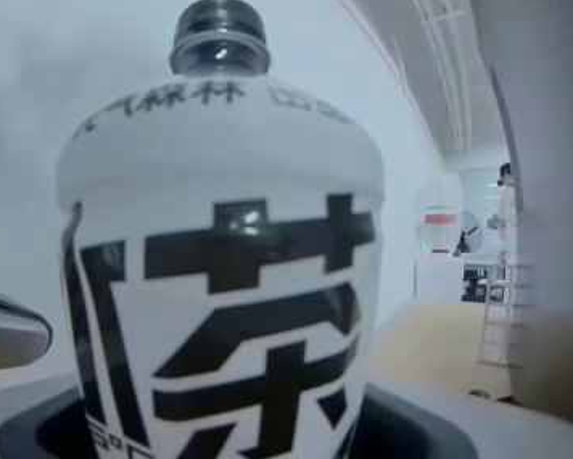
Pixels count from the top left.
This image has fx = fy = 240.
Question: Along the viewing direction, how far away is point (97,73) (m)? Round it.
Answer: Maybe 0.23 metres.

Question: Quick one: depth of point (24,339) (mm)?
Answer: Close to 71 millimetres.

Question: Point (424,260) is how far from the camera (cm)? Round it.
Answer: Roughly 152 centimetres from the viewpoint.

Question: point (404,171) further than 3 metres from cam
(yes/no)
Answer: no

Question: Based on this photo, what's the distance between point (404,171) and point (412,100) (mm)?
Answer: roughly 1206 millimetres

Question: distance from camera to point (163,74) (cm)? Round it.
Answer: Looks like 30 centimetres.

